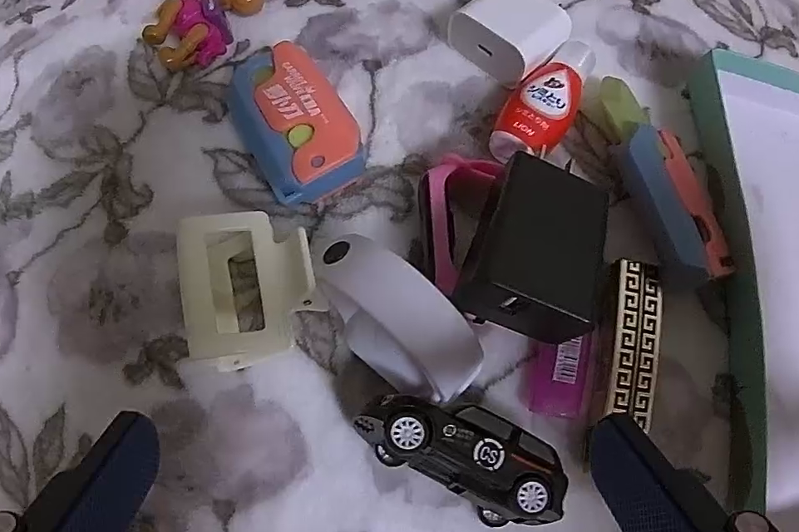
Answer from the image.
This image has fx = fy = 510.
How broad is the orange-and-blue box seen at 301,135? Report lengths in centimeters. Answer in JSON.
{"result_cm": 4.1}

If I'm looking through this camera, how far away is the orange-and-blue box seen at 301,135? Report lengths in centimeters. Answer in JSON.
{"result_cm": 19.0}

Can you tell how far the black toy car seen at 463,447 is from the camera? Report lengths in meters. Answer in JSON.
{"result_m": 0.144}

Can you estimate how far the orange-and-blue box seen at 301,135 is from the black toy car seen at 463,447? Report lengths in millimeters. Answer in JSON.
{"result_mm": 126}

